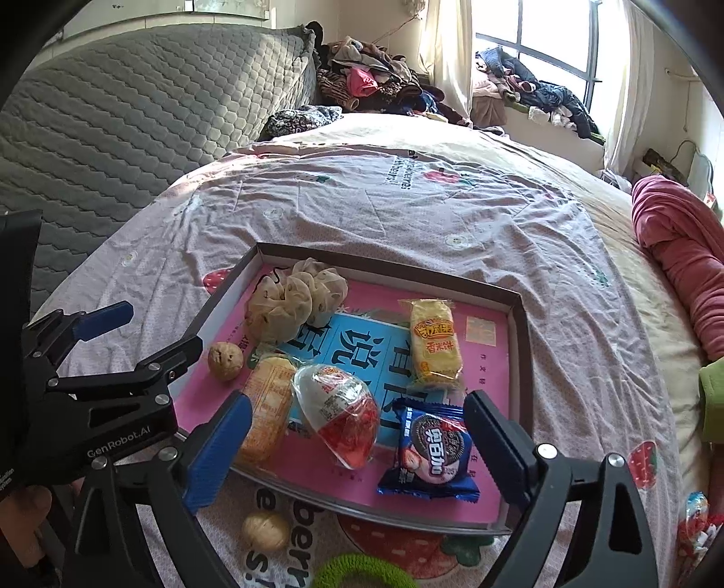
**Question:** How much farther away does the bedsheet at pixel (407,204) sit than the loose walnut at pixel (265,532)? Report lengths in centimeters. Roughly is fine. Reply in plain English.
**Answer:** Just about 27 cm.

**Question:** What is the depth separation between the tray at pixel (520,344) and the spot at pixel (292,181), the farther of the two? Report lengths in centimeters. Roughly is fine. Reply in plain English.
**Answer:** Around 24 cm, I think.

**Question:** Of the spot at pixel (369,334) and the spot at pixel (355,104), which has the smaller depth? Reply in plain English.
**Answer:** It looks like the spot at pixel (369,334) is nearer.

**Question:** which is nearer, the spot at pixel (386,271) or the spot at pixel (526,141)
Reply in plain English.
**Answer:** The spot at pixel (386,271) is in front.

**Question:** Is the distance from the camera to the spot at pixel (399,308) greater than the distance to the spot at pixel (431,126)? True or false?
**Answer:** False

